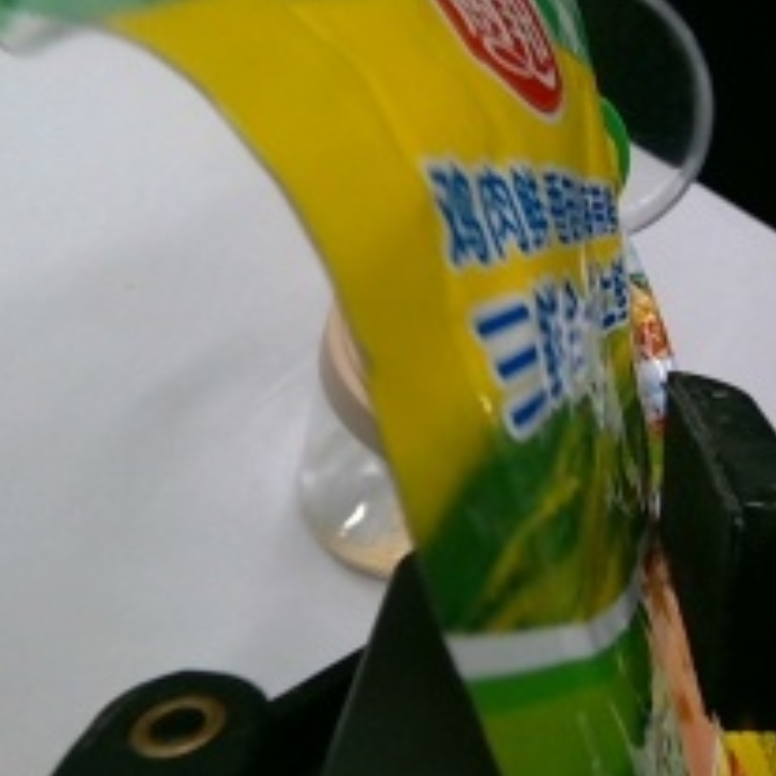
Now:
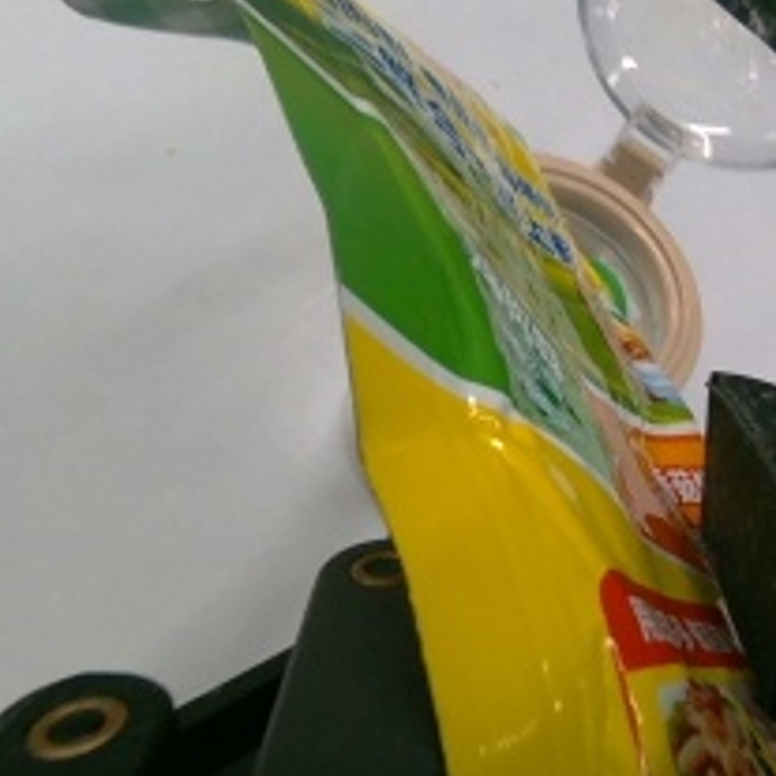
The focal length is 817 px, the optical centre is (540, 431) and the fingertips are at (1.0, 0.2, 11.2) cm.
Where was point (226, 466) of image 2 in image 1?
[198, 542]
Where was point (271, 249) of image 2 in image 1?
[223, 357]
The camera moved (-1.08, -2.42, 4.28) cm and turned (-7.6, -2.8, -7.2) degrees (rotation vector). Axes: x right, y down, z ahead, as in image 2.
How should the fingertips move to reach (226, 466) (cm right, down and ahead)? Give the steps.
In image 1: (198, 542)
Lens distortion: small
Without the rotation = (198, 542) rotated by (7.6, 2.8, 7.2) degrees = (242, 392)
Disparity in y = 392 − 466 = -74 px
Pixels from centre = 392 − 431 = -39 px
Depth = (focal length × move down − pixels from centre × move ahead) / disparity = (817 × (-2.42) − (-39) × 4.28) / (-74) = (-1977.14 − (-166.92)) / (-74) = -1810.22 / (-74) = 24.5 cm
Right of the camera = (x − centre x) × depth / focal length = (226 − 540) × 24.5 / 817 = -9.4 cm
Down from the camera = (y − centre y) × depth / focal length = (466 − 431) × 24.5 / 817 = 1.0 cm
Offset = (right, down, depth) − fingertips = (-9.4, 1.0, 24.5) − (1.0, 0.2, 11.2) = (-10.4, 0.8, 13.3) cm
Between the fingers? no
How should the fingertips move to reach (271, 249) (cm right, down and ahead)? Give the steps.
In image 1: (223, 357)
Lens distortion: small
Without the rotation = (223, 357) rotated by (7.6, 2.8, 7.2) degrees = (280, 211)
Disparity in y = 211 − 249 = -38 px
Pixels from centre = 211 − 431 = -220 px
Depth = (focal length × move down − pixels from centre × move ahead) / disparity = (817 × (-2.42) − (-220) × 4.28) / (-38) = (-1977.14 − (-941.6)) / (-38) = -1035.54 / (-38) = 27.3 cm
Right of the camera = (x − centre x) × depth / focal length = (271 − 540) × 27.3 / 817 = -9.0 cm
Down from the camera = (y − centre y) × depth / focal length = (249 − 431) × 27.3 / 817 = -6.1 cm
Offset = (right, down, depth) − fingertips = (-9.0, -6.1, 27.3) − (1.0, 0.2, 11.2) = (-10.0, -6.3, 16.1) cm
Between the fingers? no
